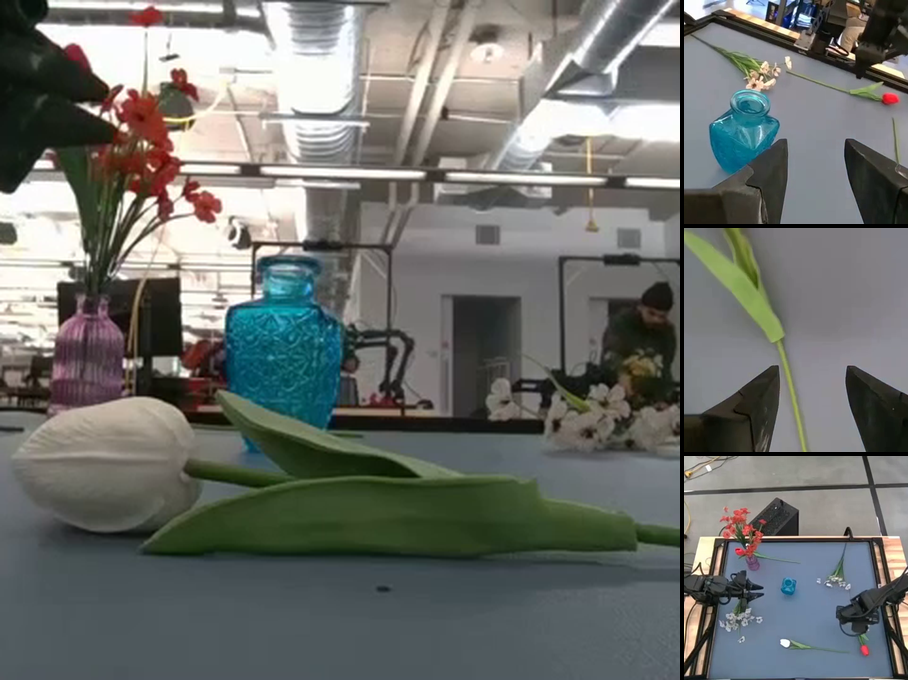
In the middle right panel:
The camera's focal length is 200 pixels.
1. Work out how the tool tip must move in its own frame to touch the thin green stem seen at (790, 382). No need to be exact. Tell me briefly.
Roughly 1cm left, 5cm down and 7cm forward.
